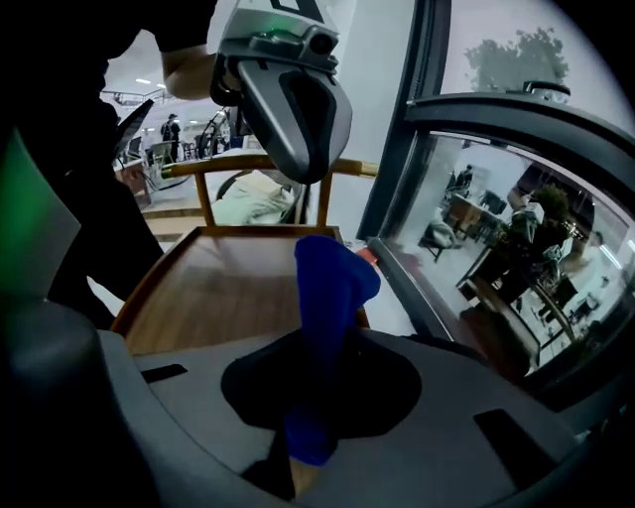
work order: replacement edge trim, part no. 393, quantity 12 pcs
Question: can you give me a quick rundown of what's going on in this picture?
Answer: it's a wide, fisheye-style view from a gripper in an indoor space, with something bright blue and soft-looking near the middle. behind it there's a wooden surface with a raised rim, and a grey robotic-looking part hangs down from above. on the right, a dark-framed window shows plants and furniture.

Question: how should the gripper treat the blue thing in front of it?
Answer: it looks soft, so hold it with a gentle but steady grip and keep it from snagging.

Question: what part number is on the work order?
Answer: the part number is 393.

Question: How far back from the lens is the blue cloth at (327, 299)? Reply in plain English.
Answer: 9.4 cm or so.

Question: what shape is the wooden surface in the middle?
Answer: roughly rectangular, with a raised rim

